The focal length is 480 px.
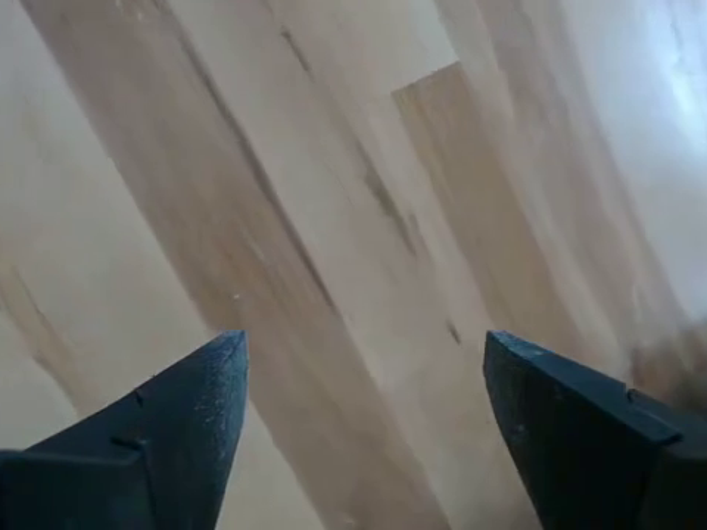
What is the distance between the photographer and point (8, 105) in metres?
0.146

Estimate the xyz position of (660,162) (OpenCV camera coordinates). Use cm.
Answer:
(13.5, -4.5, 21.7)

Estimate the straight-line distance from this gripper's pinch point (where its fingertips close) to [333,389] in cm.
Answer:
8.0

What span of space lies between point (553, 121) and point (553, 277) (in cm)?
6.5

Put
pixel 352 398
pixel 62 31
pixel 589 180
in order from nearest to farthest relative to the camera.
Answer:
1. pixel 62 31
2. pixel 352 398
3. pixel 589 180

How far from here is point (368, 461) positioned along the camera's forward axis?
0.189m

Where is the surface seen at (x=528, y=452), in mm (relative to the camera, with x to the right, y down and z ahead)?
(32, 35, 90)

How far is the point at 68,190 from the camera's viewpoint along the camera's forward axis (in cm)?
15.2

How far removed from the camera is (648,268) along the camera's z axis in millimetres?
220

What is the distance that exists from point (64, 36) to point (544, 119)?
18.0 cm

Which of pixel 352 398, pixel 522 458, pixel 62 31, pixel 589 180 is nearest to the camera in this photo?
pixel 522 458

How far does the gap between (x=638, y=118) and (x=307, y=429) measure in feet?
0.628

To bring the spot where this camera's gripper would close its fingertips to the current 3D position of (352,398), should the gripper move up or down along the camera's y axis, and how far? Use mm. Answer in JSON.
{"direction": "down", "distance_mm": 33}

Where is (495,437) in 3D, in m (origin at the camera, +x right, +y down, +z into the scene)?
(0.060, 0.074, 0.206)

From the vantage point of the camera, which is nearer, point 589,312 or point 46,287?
point 46,287

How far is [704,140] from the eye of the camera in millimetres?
223

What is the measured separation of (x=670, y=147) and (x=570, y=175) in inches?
2.09

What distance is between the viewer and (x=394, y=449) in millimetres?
192

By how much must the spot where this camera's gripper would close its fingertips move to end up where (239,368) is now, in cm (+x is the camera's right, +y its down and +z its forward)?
(-2.7, 0.2, -1.4)

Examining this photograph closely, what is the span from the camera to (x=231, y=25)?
16.3 centimetres

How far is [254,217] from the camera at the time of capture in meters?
0.170

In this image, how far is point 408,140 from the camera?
0.184 meters

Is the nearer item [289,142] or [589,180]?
[289,142]

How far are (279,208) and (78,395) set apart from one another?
0.311 feet

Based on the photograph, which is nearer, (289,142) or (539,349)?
(539,349)

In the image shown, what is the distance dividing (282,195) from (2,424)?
122mm

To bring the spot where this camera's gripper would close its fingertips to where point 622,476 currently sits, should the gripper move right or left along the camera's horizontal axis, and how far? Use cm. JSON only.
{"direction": "right", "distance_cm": 3.2}
